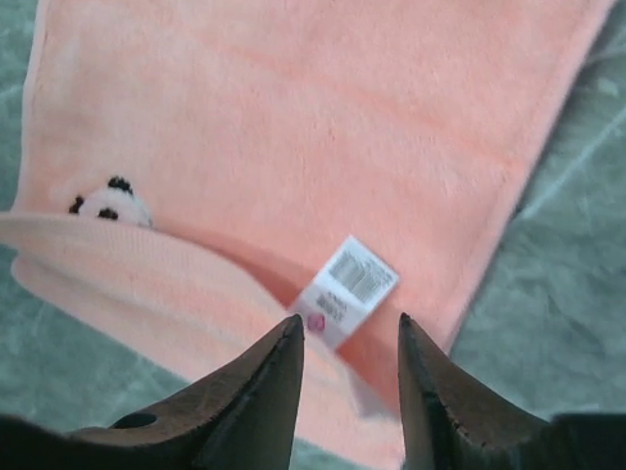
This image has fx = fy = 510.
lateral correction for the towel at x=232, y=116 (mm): left by 60
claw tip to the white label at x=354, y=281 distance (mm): 83
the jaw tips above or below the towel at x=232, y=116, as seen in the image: below
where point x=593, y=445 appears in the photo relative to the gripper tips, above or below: below
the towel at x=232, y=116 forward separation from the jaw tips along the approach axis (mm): 127
